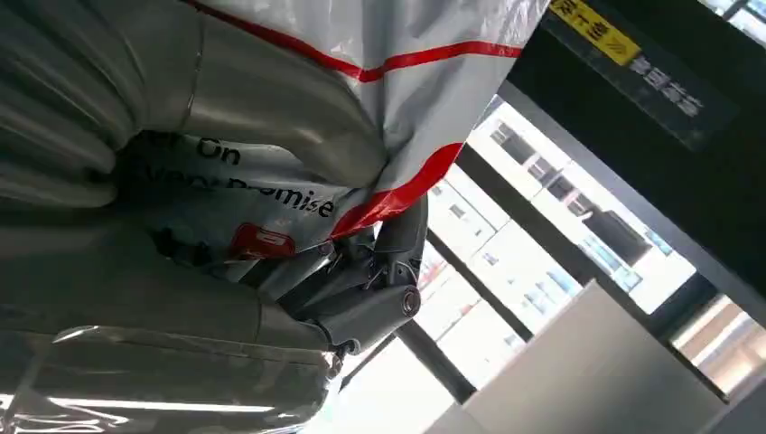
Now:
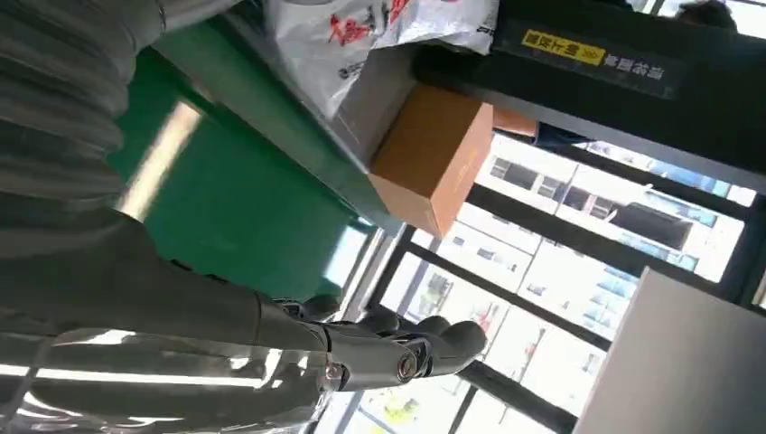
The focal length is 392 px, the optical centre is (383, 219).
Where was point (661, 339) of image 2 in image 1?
[577, 347]
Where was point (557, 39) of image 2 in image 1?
[585, 8]
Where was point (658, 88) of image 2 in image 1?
[683, 127]
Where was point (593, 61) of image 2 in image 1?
[618, 59]
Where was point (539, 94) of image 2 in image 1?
[530, 78]
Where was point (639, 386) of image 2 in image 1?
[540, 381]
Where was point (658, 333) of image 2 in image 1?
[577, 341]
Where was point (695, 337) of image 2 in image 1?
[608, 355]
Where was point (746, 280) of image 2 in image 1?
[674, 319]
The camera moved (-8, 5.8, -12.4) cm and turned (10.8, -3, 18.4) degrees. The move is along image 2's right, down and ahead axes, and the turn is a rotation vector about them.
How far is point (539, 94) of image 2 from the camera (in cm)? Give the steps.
In image 1: (530, 78)
Lens distortion: small
Corrected for the turn = (530, 78) rotated by (-10.8, 3, -18.4) degrees = (505, 114)
Disparity in x = 505 − 539 = -34 px
Pixels from centre = 505 − 383 = 122 px
Depth = (focal length × move right − pixels from centre × move ahead) / disparity = (392 × (-8) − 122 × (-12.4)) / (-34) = (-3136 − (-1512.8)) / (-34) = -1623.2 / (-34) = 47.7 cm
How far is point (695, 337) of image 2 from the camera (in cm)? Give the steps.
In image 1: (608, 355)
Lens distortion: small
Corrected for the turn = (608, 355) rotated by (-10.8, 3, -18.4) degrees = (701, 356)
Disparity in y = 356 − 337 = 19 px
Pixels from centre = 356 − 219 = 137 px
Depth = (focal length × move down − pixels from centre × move ahead) / disparity = (392 × 5.8 − 137 × (-12.4)) / 19 = (2273.6 − (-1698.8)) / 19 = 3972.4 / 19 = 209.1 cm
